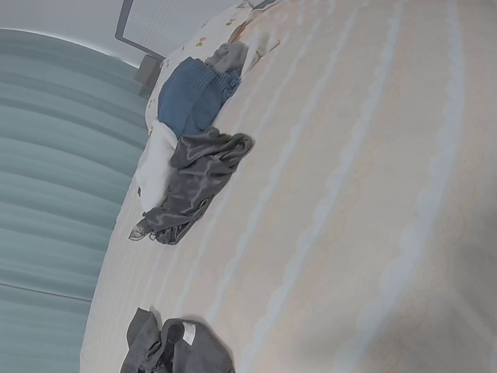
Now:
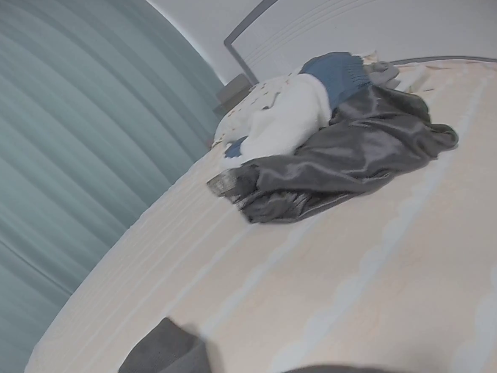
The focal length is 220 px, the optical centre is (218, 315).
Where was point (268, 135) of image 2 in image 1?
[147, 190]
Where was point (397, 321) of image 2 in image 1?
[194, 299]
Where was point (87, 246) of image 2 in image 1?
[87, 258]
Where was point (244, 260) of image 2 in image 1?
[161, 272]
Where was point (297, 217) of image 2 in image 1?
[176, 240]
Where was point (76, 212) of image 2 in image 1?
[65, 236]
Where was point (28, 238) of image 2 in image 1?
[37, 273]
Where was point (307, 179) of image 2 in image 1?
[169, 222]
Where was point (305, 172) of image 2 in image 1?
[165, 219]
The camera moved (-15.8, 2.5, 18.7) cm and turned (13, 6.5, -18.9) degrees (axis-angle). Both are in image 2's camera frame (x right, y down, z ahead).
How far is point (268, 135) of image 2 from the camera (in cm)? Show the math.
In image 1: (147, 190)
Lens distortion: too large to triangulate
Estimated depth ~ 20.4 cm
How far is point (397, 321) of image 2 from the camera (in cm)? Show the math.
In image 1: (194, 299)
Lens distortion: too large to triangulate
Estimated depth ~ 9.5 cm
